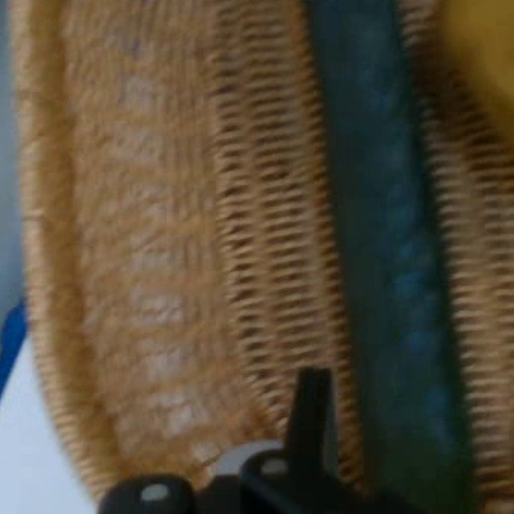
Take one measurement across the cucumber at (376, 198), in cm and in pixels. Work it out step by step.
Physical size ≈ 3.4 cm
Opposite edges: (332, 205), (432, 191)
Size in pixels = √((432 - 332)² + (205 - 191)²) = 101 px
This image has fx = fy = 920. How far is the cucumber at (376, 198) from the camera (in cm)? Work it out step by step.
Distance = focal length × physical size / size in pixels = 920 × 3.4 / 101 = 31.0 cm
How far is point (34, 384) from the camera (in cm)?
37.3
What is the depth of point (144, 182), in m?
0.34
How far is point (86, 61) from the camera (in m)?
0.33
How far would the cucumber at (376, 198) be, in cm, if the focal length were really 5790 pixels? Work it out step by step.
Distance = focal length × physical size / size in pixels = 5790 × 3.4 / 101 = 194.9 cm
